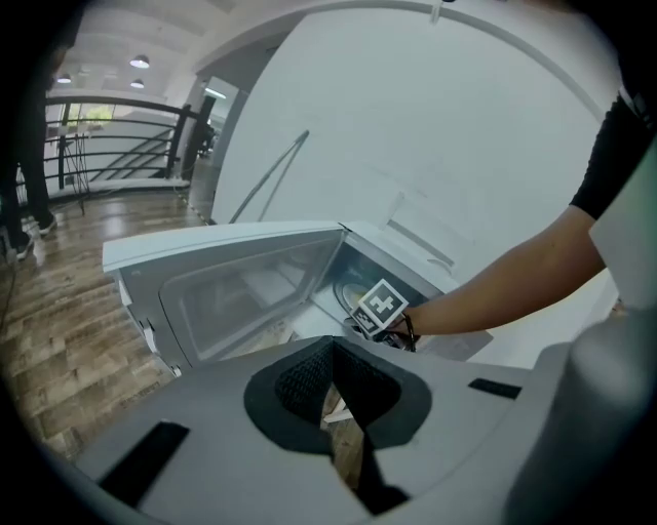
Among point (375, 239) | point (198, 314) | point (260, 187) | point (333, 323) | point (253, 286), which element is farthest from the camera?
point (260, 187)

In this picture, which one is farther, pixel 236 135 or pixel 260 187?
pixel 236 135

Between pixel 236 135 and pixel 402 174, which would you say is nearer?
pixel 402 174

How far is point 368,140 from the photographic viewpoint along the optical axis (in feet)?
1.807

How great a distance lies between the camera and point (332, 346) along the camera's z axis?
96 millimetres

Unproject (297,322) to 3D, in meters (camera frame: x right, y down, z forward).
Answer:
(-0.084, 0.158, 0.375)

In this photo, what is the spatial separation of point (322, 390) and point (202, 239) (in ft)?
0.472

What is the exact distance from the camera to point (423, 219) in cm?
52.7

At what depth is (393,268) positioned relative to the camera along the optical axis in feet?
1.029

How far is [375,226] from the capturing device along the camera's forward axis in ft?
2.025

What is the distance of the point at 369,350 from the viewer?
0.274 feet

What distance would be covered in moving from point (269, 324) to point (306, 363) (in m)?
0.281

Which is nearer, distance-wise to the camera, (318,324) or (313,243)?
(313,243)

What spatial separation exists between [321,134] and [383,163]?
1.107 ft

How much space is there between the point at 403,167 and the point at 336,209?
0.335 metres

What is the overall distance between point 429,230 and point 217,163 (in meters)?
4.998

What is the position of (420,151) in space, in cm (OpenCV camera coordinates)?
(35.1, -42.8, 47.9)

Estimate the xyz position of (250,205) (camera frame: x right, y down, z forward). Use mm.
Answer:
(-506, -354, 899)

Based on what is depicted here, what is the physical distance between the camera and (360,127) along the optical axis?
1.788ft

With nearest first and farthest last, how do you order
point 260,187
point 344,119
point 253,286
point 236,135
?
1. point 253,286
2. point 344,119
3. point 260,187
4. point 236,135

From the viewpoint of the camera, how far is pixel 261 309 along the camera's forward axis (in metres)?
0.258

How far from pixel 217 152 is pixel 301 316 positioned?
513.4 centimetres

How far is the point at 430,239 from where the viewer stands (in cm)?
52.6
